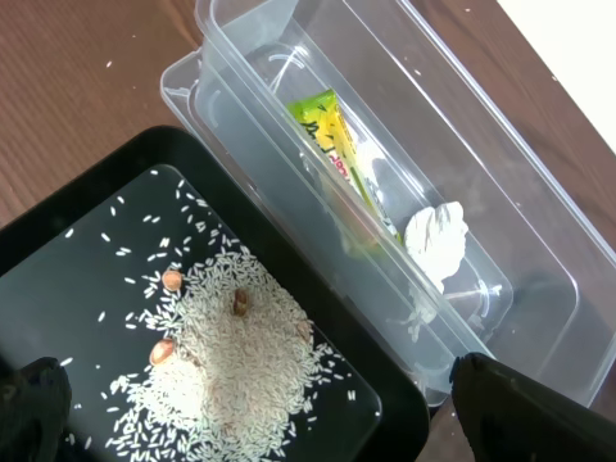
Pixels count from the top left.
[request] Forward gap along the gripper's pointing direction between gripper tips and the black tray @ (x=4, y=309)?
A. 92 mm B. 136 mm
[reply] B.
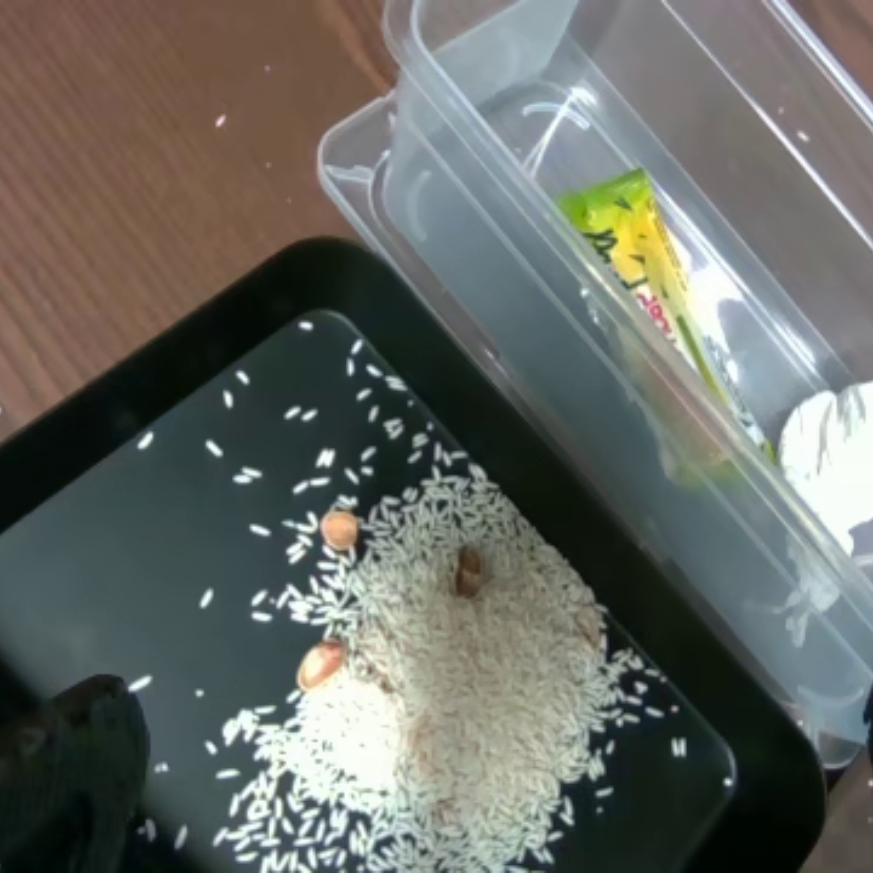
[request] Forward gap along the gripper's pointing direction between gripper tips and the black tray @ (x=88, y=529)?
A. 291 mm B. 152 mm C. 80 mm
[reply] B.
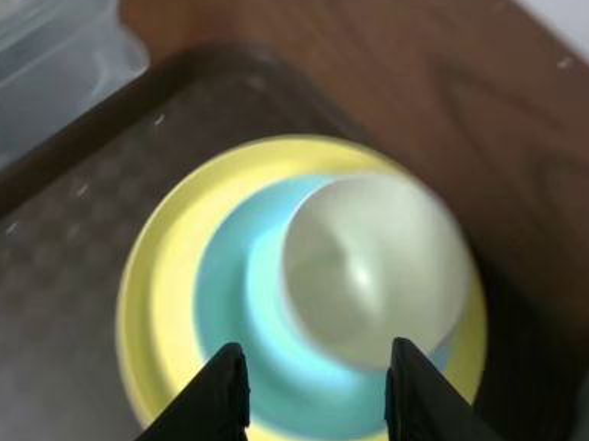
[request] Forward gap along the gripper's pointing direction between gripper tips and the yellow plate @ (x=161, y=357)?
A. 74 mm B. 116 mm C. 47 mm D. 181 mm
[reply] B.
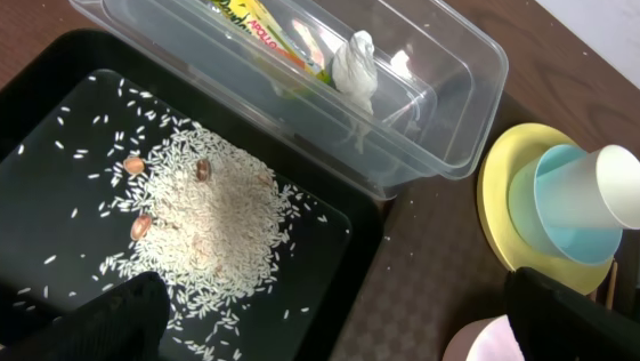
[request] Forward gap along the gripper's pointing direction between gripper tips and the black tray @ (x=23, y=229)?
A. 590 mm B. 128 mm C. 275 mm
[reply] B.
